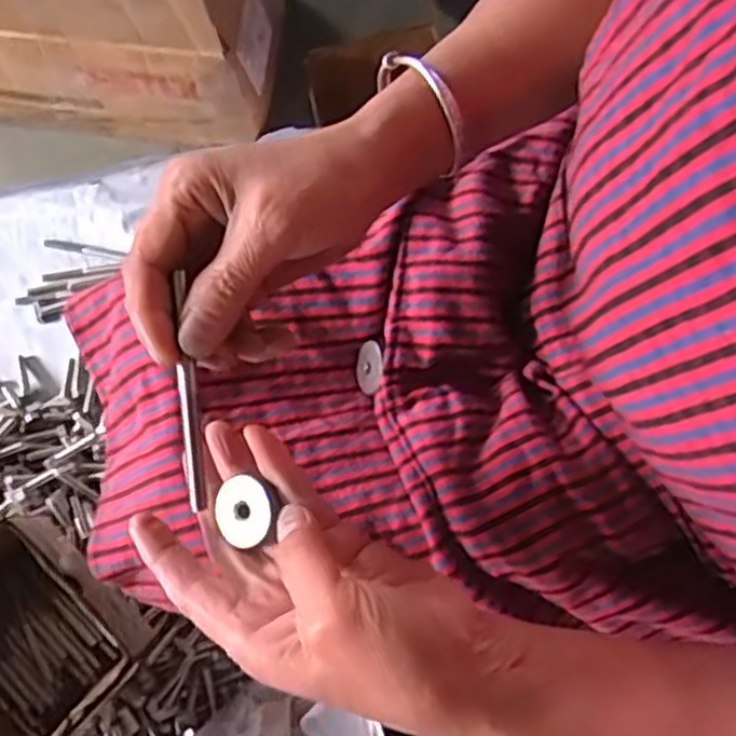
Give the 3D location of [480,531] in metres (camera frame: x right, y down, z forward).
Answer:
(0.055, 0.080, 0.376)

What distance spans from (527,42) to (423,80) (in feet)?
0.182

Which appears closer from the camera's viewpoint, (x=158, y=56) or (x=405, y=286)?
(x=405, y=286)

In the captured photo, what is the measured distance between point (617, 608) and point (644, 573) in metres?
0.023

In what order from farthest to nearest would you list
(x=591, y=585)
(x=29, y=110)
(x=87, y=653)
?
(x=29, y=110) > (x=87, y=653) > (x=591, y=585)

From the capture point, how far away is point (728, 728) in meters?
0.284

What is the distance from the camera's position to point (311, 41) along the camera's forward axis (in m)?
0.863

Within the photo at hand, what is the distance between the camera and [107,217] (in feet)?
2.725

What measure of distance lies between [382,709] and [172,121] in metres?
0.680

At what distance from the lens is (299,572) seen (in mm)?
284

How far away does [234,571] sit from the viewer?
1.047 feet

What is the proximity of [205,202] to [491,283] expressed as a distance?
0.603 ft

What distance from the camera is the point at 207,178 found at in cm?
29.7

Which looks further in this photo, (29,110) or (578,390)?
(29,110)

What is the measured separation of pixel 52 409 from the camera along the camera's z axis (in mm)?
773

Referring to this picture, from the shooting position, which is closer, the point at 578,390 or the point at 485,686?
the point at 485,686

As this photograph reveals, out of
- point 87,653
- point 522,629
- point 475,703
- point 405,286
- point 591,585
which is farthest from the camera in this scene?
point 87,653

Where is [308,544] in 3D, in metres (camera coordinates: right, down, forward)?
(-0.023, 0.067, 0.292)

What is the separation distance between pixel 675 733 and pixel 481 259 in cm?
24.4

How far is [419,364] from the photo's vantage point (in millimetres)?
423

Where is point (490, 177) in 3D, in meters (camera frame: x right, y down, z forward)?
(0.070, -0.109, 0.441)

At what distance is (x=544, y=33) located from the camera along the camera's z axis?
0.358 metres

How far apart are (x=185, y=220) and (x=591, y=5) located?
0.216 m
